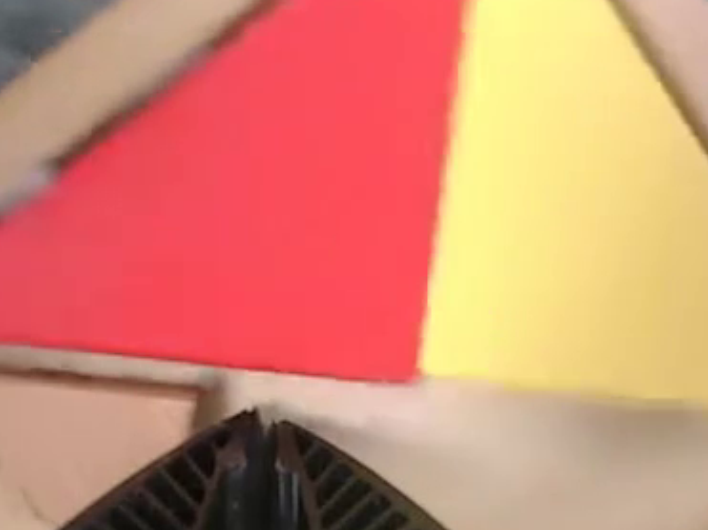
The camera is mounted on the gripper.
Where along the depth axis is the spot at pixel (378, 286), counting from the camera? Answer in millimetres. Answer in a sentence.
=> From the viewpoint of this photo, the spot at pixel (378, 286) is 115 millimetres away.
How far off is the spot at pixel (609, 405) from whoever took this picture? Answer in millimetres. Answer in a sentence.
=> In camera coordinates, the spot at pixel (609, 405) has a depth of 129 millimetres.
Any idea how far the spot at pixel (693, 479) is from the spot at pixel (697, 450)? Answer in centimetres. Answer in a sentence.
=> The estimated distance from the spot at pixel (697, 450) to the spot at pixel (693, 479) is 0.4 centimetres.
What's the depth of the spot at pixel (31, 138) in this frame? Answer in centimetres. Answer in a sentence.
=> Seen from the camera, the spot at pixel (31, 138) lies at a depth of 10.7 centimetres.
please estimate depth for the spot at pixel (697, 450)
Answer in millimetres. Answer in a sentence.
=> From the lens, the spot at pixel (697, 450) is about 132 millimetres away.
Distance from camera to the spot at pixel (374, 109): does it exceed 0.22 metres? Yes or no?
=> no
